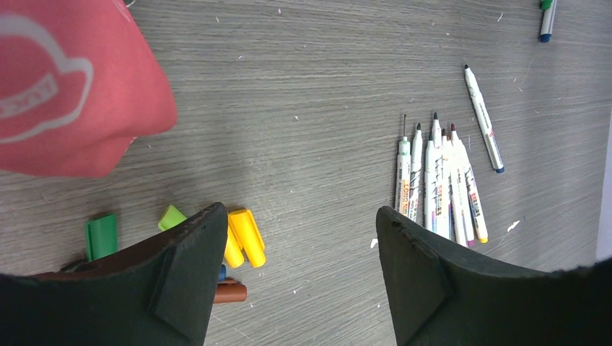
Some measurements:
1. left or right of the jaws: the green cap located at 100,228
Left.
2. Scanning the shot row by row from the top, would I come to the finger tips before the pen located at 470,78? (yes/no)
No.
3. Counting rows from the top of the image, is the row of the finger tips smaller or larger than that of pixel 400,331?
Smaller.
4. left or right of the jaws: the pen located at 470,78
Right.
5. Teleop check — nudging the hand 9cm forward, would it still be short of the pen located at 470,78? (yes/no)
yes
